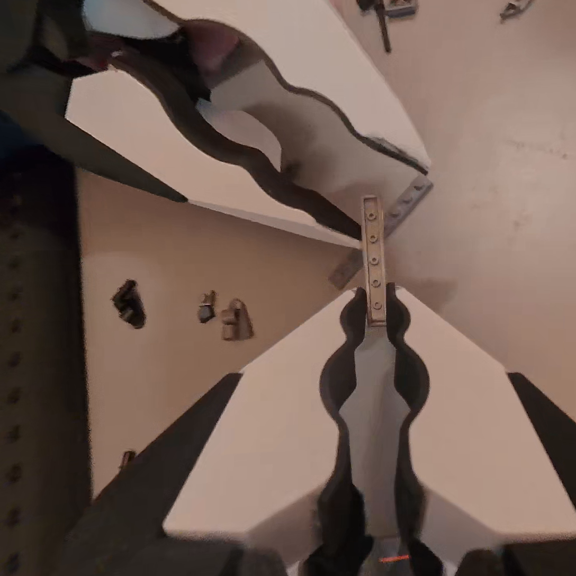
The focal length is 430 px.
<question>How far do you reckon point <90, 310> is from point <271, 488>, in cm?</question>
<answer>Just about 25 centimeters.</answer>
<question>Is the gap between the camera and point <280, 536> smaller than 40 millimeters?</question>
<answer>No</answer>
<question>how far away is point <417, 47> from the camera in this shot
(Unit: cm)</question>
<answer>Its depth is about 22 centimeters.</answer>
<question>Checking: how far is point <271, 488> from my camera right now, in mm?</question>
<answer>Its depth is about 68 millimeters.</answer>
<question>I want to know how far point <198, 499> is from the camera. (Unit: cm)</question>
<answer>Roughly 7 centimeters from the viewpoint.</answer>
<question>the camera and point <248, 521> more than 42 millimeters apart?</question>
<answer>Yes</answer>
